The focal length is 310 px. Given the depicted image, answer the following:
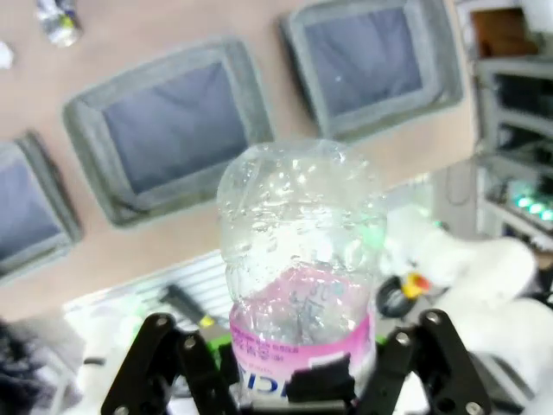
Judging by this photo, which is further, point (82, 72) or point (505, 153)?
point (505, 153)

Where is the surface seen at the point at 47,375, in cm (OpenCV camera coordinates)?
(-162.3, 114.1, 163.9)

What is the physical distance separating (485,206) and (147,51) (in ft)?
6.859

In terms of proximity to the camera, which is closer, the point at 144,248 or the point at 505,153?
the point at 144,248

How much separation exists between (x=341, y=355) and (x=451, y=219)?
2.074 meters

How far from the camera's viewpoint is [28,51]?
1.168 feet

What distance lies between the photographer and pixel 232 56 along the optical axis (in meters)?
0.434

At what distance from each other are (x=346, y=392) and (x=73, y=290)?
643mm

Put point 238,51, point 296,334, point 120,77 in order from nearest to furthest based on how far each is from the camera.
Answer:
point 296,334
point 120,77
point 238,51

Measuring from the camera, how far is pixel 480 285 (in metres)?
0.466

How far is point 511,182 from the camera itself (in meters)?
1.837

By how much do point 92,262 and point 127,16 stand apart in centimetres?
44.0

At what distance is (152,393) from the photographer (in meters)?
0.080

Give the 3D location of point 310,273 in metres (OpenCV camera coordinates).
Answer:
(0.010, 0.016, 0.088)

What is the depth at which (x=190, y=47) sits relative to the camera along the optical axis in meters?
0.362

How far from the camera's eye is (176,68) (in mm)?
429

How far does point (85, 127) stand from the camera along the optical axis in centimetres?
42.1
